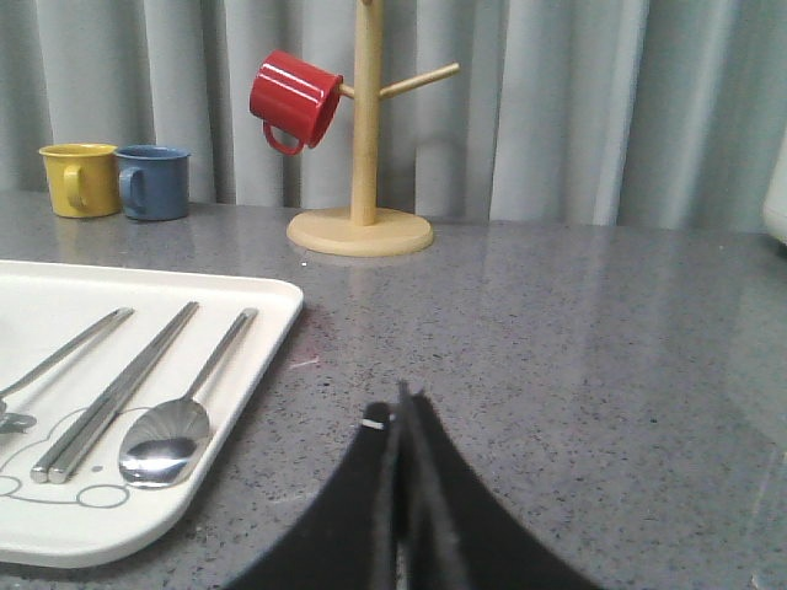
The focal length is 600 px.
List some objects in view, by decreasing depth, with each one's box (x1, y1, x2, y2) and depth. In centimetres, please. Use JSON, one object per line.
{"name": "blue mug", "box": [114, 145, 189, 221], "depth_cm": 63.7}
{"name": "yellow mug", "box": [39, 144, 122, 218], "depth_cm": 63.6}
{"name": "wooden mug rack", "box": [287, 0, 460, 257], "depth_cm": 60.1}
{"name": "white object", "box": [762, 134, 787, 243], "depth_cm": 59.8}
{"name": "red mug", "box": [250, 50, 343, 155], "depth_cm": 55.3}
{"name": "silver spoon", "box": [0, 307, 134, 427], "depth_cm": 40.1}
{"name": "silver spoon", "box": [118, 307, 257, 488], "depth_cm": 26.8}
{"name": "white tray", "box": [0, 261, 303, 568], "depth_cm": 23.5}

